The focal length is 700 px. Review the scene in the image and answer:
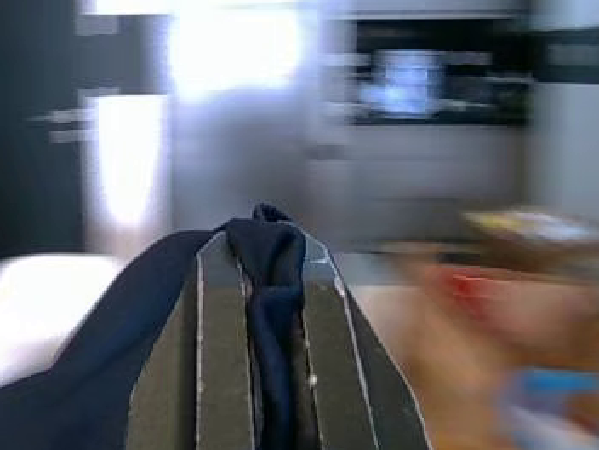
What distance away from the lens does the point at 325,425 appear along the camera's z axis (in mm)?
71

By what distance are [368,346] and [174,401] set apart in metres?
0.023

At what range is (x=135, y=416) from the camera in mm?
70

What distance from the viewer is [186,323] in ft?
0.262

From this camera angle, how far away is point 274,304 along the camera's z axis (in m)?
0.085

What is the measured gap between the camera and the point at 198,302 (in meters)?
0.083

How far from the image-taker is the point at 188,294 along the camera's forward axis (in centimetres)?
8.4

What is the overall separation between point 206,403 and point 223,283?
0.018 metres

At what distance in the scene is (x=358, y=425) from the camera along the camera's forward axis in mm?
72

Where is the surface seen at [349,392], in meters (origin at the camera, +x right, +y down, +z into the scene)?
(0.005, 0.017, 0.075)

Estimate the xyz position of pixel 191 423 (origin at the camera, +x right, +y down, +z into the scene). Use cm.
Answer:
(-1.1, 1.9, 7.0)

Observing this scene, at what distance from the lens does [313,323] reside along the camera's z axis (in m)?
0.082

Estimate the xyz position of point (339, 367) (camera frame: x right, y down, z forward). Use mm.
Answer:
(4, 15, 77)

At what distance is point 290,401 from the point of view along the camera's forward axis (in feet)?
0.251
